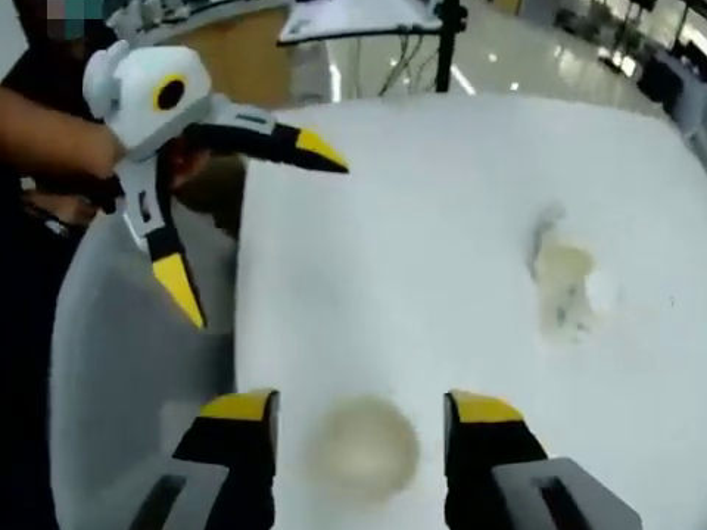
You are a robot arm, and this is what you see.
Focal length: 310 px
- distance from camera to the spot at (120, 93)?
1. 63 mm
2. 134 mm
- 2
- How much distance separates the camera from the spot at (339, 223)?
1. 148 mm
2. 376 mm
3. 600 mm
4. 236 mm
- 2
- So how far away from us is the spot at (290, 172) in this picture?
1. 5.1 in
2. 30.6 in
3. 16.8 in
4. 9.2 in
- 3
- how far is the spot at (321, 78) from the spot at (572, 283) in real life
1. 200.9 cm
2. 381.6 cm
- 1
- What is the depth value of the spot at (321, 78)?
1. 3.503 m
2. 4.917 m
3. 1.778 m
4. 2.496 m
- 3
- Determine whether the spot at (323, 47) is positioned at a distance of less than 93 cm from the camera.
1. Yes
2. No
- 2
